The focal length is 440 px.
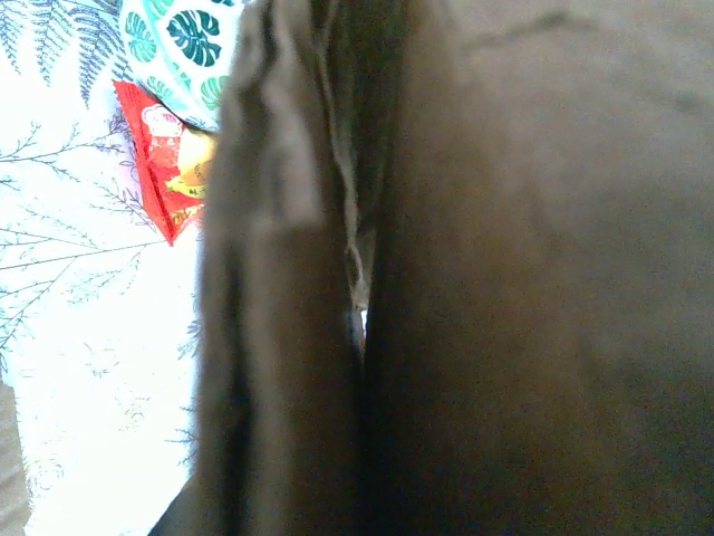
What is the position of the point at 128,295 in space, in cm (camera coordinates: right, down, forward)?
(-12.4, 1.4, 23.1)

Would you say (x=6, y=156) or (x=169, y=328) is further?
(x=169, y=328)

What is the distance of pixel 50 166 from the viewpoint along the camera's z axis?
0.657 ft

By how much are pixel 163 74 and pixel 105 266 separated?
0.329ft

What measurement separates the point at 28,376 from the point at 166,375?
0.07 m

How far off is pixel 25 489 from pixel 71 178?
13.9 centimetres

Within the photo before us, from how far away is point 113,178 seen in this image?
22.9 cm

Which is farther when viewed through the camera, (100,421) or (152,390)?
(152,390)

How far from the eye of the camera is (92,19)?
22.6 centimetres

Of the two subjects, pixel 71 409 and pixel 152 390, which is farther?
pixel 152 390

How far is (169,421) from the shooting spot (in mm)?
246

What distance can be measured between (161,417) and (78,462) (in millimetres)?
47

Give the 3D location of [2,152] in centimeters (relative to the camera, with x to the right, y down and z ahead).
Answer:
(-15.2, -4.9, 18.3)

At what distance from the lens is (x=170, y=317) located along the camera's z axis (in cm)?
25.4

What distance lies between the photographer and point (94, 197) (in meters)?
0.22

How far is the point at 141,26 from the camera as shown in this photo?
20.2 centimetres

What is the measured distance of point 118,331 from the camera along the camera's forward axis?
0.22m
